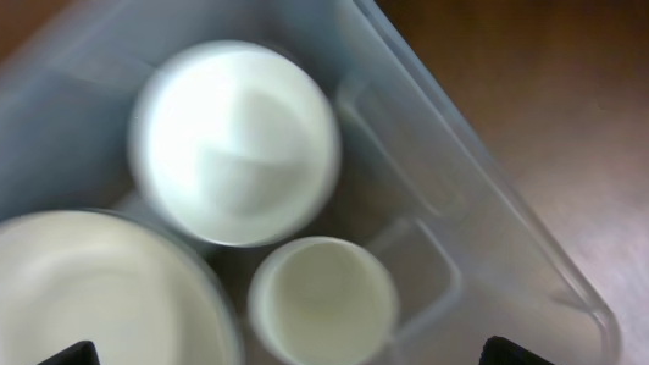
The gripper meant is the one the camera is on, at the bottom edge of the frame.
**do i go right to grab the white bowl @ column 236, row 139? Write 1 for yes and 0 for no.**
0

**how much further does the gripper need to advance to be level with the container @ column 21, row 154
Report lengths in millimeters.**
About 145 mm.

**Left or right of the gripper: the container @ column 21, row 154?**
Pretty sure it's left.

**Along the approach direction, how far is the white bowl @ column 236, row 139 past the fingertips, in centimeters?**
Approximately 20.4 cm.

